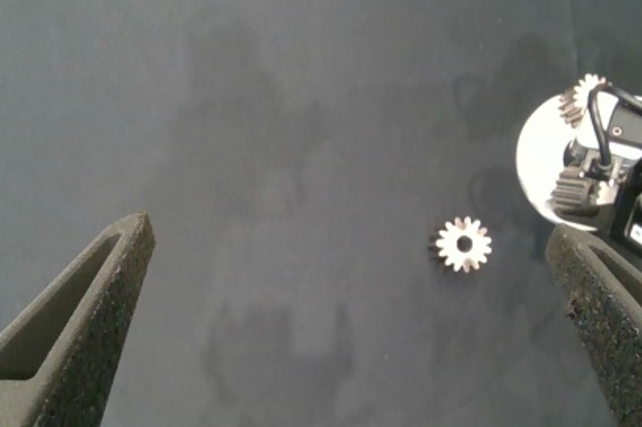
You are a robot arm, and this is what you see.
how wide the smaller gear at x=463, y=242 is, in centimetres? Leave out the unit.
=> 4.9
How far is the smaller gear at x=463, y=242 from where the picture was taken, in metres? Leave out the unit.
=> 0.470
